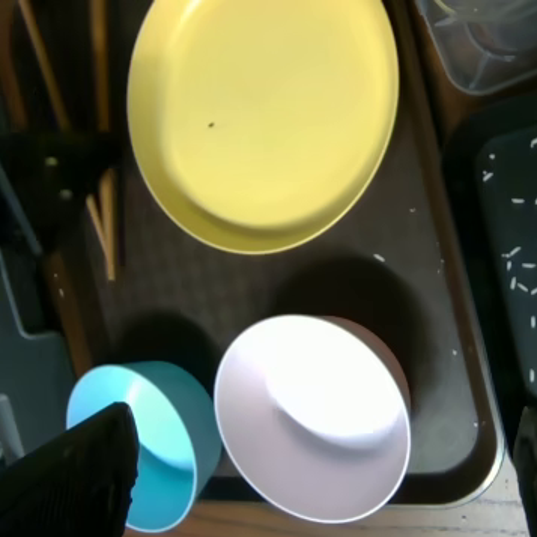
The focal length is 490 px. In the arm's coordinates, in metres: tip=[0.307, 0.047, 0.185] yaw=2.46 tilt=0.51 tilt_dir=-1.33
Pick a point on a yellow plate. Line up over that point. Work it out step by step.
Yellow plate: at (262, 80)
Going straight down, the gripper lands at: (461, 295)
Error right in the image ≈ -0.124 m
Error up in the image ≈ 0.123 m
Image right, in the arm's axes = (cos(yaw), sin(yaw)) = (cos(2.46), sin(2.46)) = (-0.777, 0.630)
Image up, in the arm's axes = (-sin(yaw), cos(yaw)) = (-0.630, -0.777)
Move = error right × image right + error up × image up = -0.124 × (-0.777, 0.630) + 0.123 × (-0.630, -0.777) = (0.019, -0.174) m
Target = tip + move = (0.307, 0.047) + (0.019, -0.174) = (0.326, -0.127) m
Distance to move = √(0.019² + (-0.174)²) = 0.175 m
Lined up before moving (within 0.02 m)? 0.175 ≥ 0.02, so no
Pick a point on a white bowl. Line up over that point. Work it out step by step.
White bowl: at (310, 393)
Going straight down, the gripper lands at: (461, 295)
Error right in the image ≈ -0.093 m
Error up in the image ≈ -0.073 m
Image right, in the arm's axes = (cos(yaw), sin(yaw)) = (cos(2.46), sin(2.46)) = (-0.777, 0.630)
Image up, in the arm's axes = (-sin(yaw), cos(yaw)) = (-0.630, -0.777)
Move = error right × image right + error up × image up = -0.093 × (-0.777, 0.630) + (-0.073) × (-0.630, -0.777) = (0.118, -0.002) m
Target = tip + move = (0.307, 0.047) + (0.118, -0.002) = (0.425, 0.045) m
Distance to move = √(0.118² + (-0.002)²) = 0.118 m
Lined up before moving (within 0.02 m)? 0.118 ≥ 0.02, so no
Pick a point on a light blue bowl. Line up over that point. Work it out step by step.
Light blue bowl: at (166, 397)
Going straight down, the gripper lands at: (461, 295)
Error right in the image ≈ -0.175 m
Error up in the image ≈ -0.075 m
Image right, in the arm's axes = (cos(yaw), sin(yaw)) = (cos(2.46), sin(2.46)) = (-0.777, 0.630)
Image up, in the arm's axes = (-sin(yaw), cos(yaw)) = (-0.630, -0.777)
Move = error right × image right + error up × image up = -0.175 × (-0.777, 0.630) + (-0.075) × (-0.630, -0.777) = (0.183, -0.052) m
Target = tip + move = (0.307, 0.047) + (0.183, -0.052) = (0.490, -0.005) m
Distance to move = √(0.183² + (-0.052)²) = 0.190 m
Lined up before moving (within 0.02 m)? 0.190 ≥ 0.02, so no
